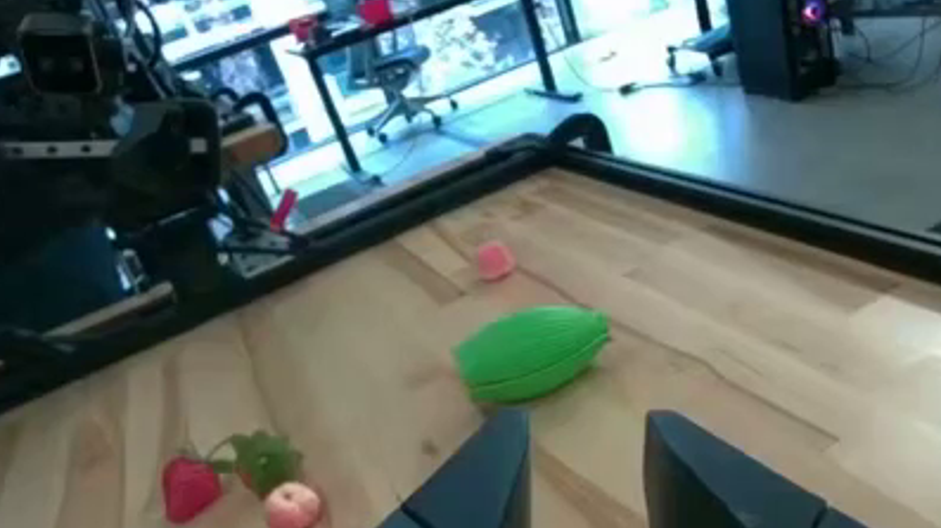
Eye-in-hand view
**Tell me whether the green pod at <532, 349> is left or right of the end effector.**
left

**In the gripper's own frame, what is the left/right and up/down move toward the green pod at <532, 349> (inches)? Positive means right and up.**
[-0.5, -4.5]

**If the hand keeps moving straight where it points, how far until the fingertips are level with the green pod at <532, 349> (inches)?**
11.8

